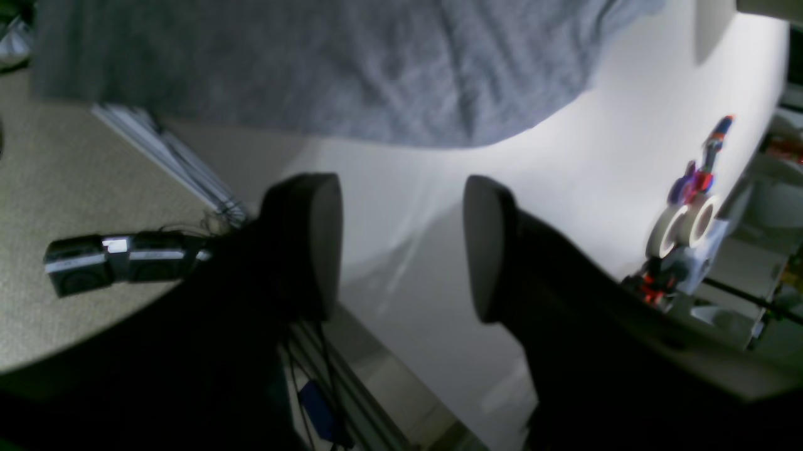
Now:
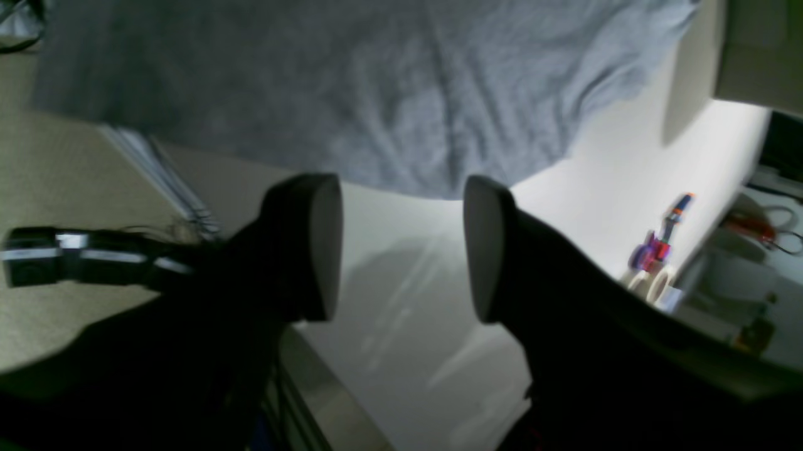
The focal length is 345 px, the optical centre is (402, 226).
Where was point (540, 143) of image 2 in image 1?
[558, 76]
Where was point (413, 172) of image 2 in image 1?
[424, 122]
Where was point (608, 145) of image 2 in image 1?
[634, 70]
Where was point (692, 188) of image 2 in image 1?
[731, 109]
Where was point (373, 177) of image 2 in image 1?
[384, 132]
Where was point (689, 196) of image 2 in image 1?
[729, 119]
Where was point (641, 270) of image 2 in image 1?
[683, 205]
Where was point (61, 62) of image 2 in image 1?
[52, 45]
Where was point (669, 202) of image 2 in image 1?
[709, 128]
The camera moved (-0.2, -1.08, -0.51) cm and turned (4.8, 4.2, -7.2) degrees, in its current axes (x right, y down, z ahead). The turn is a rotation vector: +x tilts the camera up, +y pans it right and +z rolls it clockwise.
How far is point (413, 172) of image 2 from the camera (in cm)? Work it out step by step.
In image 1: (424, 122)
Lens distortion: small
With the camera's turn undone = (424, 122) rotated by (-4.8, -4.2, 7.2) degrees = (409, 155)
Disparity in y = 155 − 172 = -17 px
Pixels from centre = 155 − 226 = -71 px
Depth = (focal length × move down − pixels from centre × move ahead) / disparity = (345 × (-1.08) − (-71) × (-0.51)) / (-17) = (-372.6 − 36.21) / (-17) = -408.81 / (-17) = 24.0 cm
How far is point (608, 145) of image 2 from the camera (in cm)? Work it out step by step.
In image 1: (634, 70)
Lens distortion: small
With the camera's turn undone = (634, 70) rotated by (-4.8, -4.2, 7.2) degrees = (607, 136)
Disparity in y = 136 − 145 = -9 px, too small to triangulate
Depth by eye ≈ 43.3 cm
